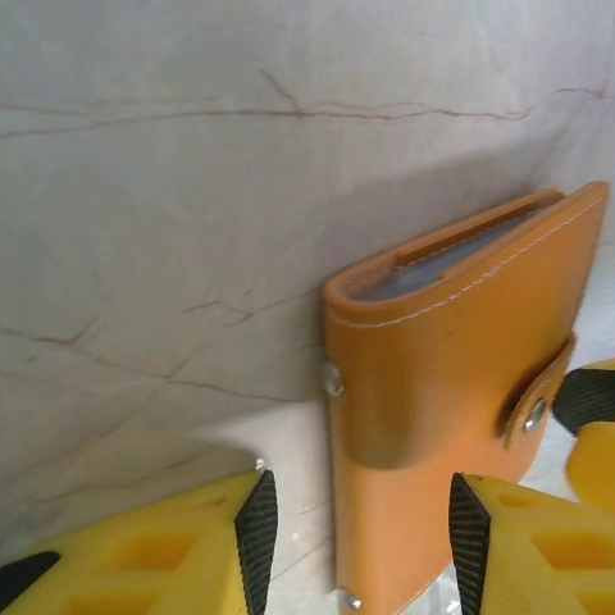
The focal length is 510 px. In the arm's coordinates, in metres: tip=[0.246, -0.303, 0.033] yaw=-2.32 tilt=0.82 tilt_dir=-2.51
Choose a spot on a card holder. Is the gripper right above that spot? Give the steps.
Card holder: pixel (450, 338)
Spot straight below the gripper: (347, 486)
Error right in the picture: about 0.019 m
Error up in the picture: about 0.028 m
Picture right, in the arm's axes = (cos(yaw), sin(yaw)) = (cos(-2.32), sin(-2.32)) = (-0.681, -0.732)
Picture up, in the arm's axes = (-sin(yaw), cos(yaw)) = (0.732, -0.681)
Move = error right * picture right + error up * picture up = 0.019 * (-0.681, -0.732) + 0.028 * (0.732, -0.681) = (0.008, -0.033) m
Target = tip + move = (0.246, -0.303) + (0.008, -0.033) = (0.254, -0.336) m
Length of the move = sqrt(0.008^2 + (-0.033)^2) = 0.034 m
Lined up (within 0.02 m)? 0.034 >= 0.02, so no
